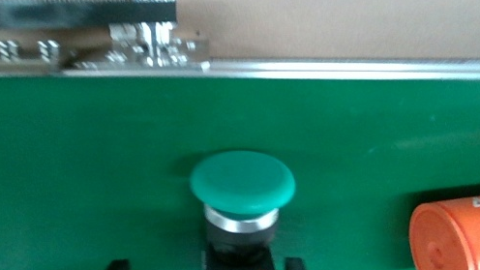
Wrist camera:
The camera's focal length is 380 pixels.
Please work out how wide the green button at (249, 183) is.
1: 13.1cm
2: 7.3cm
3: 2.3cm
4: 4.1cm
4
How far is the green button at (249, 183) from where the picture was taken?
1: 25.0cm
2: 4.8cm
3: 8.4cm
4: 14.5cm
4
